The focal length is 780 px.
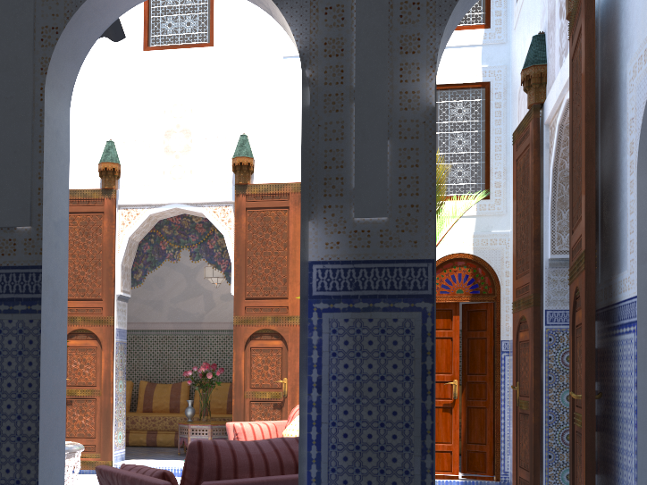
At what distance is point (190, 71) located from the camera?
710cm

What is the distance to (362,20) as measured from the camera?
2.07 metres

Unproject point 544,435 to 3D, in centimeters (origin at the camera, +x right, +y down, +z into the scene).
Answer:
(130, 113, 457)

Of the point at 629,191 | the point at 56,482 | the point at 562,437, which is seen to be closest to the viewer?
the point at 56,482

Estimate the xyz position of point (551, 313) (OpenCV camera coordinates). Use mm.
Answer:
(1339, 421, 4681)

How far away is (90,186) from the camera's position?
7.05m

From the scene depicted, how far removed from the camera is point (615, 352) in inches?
121

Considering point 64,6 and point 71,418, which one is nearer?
point 64,6

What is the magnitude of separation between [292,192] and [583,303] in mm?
3926

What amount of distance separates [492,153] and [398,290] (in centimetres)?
494

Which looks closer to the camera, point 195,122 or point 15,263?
point 15,263

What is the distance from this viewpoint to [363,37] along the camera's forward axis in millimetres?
2065

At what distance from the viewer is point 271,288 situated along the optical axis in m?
6.64

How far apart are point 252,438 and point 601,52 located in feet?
11.0

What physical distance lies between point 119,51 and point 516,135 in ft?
12.3

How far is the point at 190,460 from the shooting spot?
2.59 m

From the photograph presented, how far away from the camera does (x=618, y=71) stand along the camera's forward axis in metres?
3.22

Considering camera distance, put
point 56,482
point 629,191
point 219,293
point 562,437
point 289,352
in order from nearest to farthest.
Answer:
point 56,482 < point 629,191 < point 562,437 < point 289,352 < point 219,293

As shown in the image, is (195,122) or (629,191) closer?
(629,191)

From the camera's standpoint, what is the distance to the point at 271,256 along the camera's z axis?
6683 millimetres

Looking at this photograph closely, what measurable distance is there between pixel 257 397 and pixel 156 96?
2.82 m

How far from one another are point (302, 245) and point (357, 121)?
36cm

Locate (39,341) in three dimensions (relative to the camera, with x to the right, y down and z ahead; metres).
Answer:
(-0.76, 0.26, 2.04)
